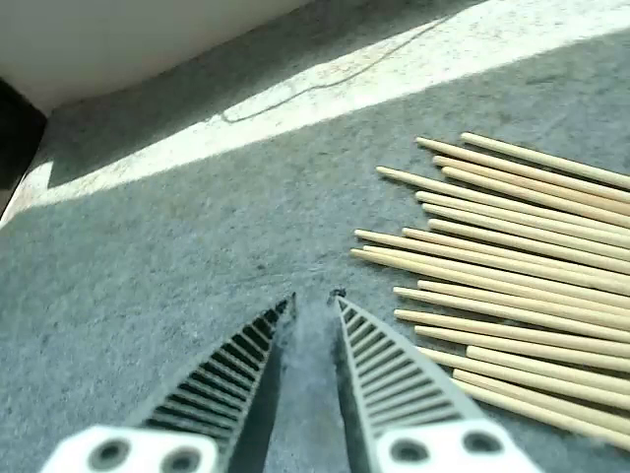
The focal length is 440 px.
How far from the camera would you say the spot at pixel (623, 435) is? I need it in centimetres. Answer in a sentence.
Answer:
The estimated depth of the spot at pixel (623, 435) from the camera is 17.0 cm.
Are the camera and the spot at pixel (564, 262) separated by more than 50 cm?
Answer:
No.
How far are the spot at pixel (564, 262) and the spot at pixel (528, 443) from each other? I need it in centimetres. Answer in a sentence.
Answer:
The 3D distance between the spot at pixel (564, 262) and the spot at pixel (528, 443) comes to 8.3 cm.
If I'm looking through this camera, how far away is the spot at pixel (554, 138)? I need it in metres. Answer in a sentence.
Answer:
Looking through the camera, the spot at pixel (554, 138) is about 0.248 m away.
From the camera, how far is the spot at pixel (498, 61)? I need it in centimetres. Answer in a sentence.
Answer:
The spot at pixel (498, 61) sits 29.5 cm from the camera.
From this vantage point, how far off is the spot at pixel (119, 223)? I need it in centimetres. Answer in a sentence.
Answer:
From where the picture was taken, the spot at pixel (119, 223) is about 40.2 cm away.
